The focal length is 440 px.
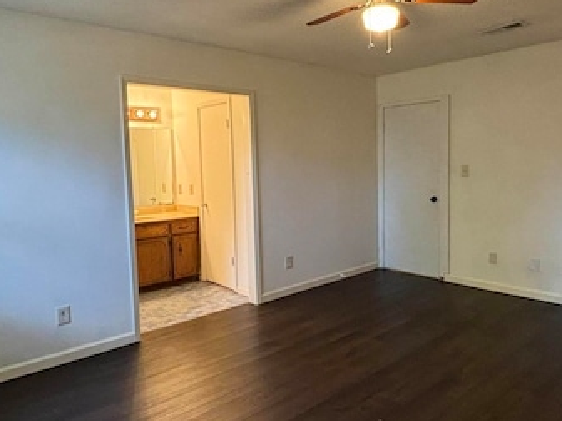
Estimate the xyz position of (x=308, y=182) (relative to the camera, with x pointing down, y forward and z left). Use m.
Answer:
(-0.31, 4.73, -0.32)

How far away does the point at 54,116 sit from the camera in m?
3.14

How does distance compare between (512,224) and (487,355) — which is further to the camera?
(512,224)

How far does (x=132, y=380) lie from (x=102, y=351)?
58cm

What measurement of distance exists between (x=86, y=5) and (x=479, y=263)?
4.26 metres

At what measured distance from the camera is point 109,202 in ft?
11.3

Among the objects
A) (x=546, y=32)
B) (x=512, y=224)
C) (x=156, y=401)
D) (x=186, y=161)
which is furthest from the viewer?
(x=186, y=161)

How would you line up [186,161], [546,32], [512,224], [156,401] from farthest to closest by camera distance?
[186,161], [512,224], [546,32], [156,401]

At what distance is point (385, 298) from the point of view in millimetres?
4391

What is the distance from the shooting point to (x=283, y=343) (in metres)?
3.45

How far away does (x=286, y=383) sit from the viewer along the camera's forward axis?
285 cm

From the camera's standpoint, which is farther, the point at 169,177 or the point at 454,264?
the point at 169,177

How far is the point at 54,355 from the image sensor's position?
326cm

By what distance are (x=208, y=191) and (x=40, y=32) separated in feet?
7.75

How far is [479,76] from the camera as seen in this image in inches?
172

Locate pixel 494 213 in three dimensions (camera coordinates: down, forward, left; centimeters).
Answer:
(2, 439, -224)

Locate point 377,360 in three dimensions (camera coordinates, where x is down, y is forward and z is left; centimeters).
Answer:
(105, 309, -69)

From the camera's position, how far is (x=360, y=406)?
2.52 meters

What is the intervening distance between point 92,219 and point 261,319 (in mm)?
1657

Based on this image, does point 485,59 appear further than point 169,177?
No

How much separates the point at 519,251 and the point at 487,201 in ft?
1.94

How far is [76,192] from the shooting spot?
328 cm

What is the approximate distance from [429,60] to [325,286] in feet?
8.96
